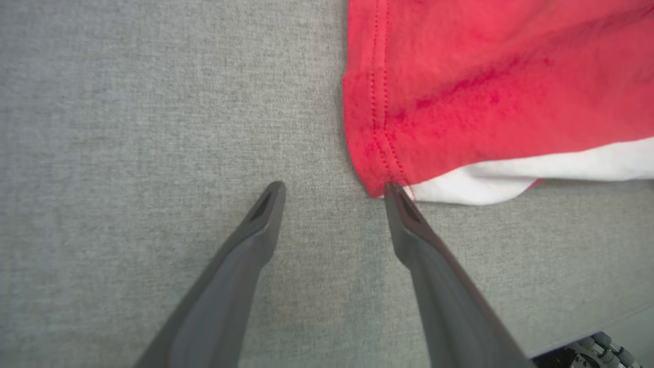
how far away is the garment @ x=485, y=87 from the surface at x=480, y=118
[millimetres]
17 millimeters.
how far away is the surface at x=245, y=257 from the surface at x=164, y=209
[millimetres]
37 millimeters.
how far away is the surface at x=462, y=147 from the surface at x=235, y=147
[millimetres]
92 millimeters.
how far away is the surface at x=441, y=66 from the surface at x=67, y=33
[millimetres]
147 millimeters.
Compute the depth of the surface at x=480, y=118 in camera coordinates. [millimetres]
109 millimeters.
